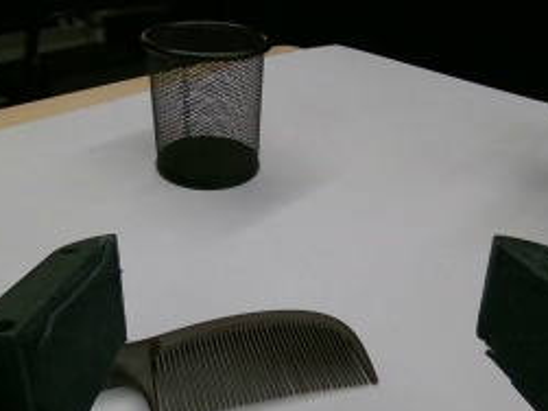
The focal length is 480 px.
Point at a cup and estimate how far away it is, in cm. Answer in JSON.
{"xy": [193, 134], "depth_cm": 33.2}
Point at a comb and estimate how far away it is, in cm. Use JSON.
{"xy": [225, 363], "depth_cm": 22.3}
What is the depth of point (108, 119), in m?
0.447
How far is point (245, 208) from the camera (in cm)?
34.1
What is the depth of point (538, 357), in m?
0.087
